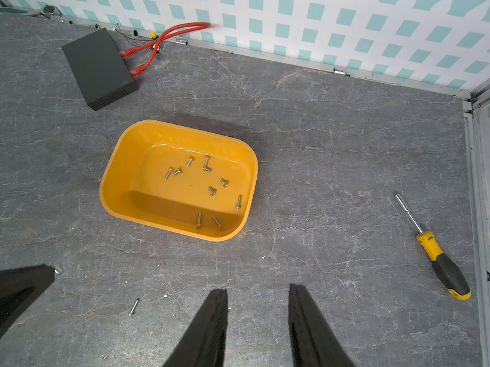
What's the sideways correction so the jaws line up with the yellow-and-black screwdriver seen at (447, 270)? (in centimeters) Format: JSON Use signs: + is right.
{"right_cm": 31.4}
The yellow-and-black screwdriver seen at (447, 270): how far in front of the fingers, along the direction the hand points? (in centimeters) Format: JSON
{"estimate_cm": 20.3}
